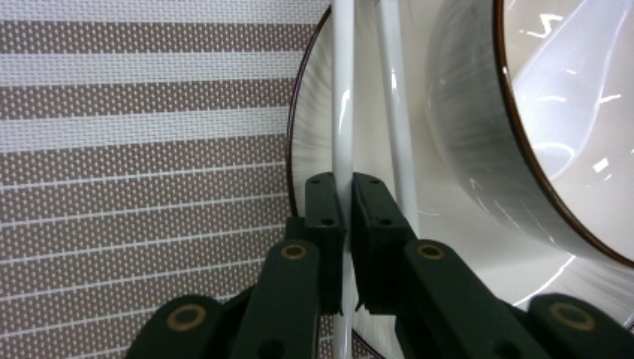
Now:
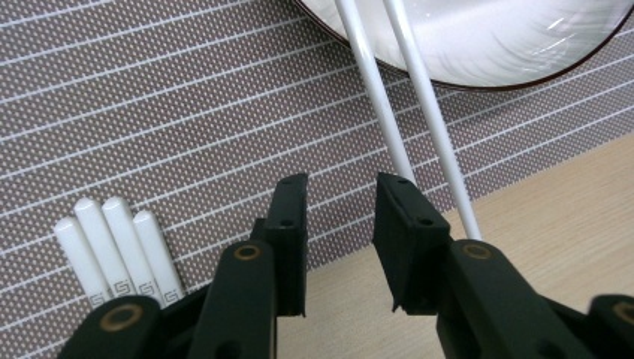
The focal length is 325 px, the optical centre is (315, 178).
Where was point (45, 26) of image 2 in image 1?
[73, 227]
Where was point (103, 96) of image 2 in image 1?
[112, 303]
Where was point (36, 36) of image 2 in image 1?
[61, 236]
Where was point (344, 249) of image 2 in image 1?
out of view
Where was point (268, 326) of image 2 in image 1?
on the gripper
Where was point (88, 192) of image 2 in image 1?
out of view
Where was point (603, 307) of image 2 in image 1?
on the gripper
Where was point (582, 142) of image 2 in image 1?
out of view
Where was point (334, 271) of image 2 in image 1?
out of view
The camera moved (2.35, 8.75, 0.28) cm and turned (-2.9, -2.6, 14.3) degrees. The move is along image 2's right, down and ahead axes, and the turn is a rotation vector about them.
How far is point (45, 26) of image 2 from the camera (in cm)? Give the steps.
Match in image 1: (73, 227)
Lens distortion: small
Without the rotation = (73, 227) rotated by (2.9, 2.6, -14.3) degrees = (114, 263)
Disparity in y = 263 - 26 = 237 px
Pixels from centre = 263 - 178 = 85 px
Depth = (focal length * move down - pixels from centre * move ahead) / disparity = (325 * 8.75 - 85 * 0.28) / 237 = (2843.75 - 23.8) / 237 = 2819.95 / 237 = 11.9 cm
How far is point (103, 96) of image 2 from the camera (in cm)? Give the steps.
Match in image 1: (112, 303)
Lens distortion: small
Without the rotation = (112, 303) rotated by (2.9, 2.6, -14.3) degrees = (169, 324)
Disparity in y = 324 - 96 = 228 px
Pixels from centre = 324 - 178 = 146 px
Depth = (focal length * move down - pixels from centre * move ahead) / disparity = (325 * 8.75 - 146 * 0.28) / 228 = (2843.75 - 40.88) / 228 = 2802.87 / 228 = 12.3 cm
